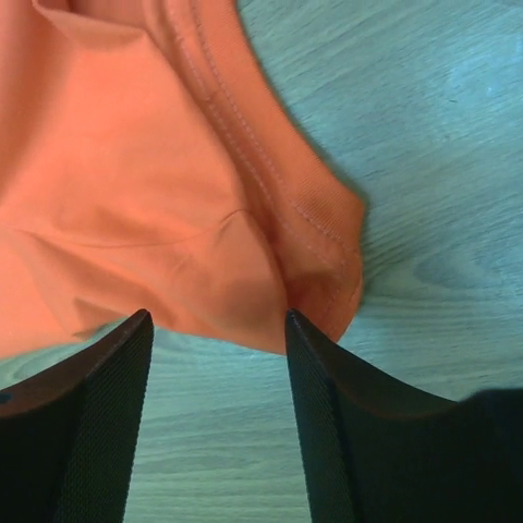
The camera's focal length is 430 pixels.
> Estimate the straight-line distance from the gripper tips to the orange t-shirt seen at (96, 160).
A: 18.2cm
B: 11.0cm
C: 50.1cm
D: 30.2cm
B
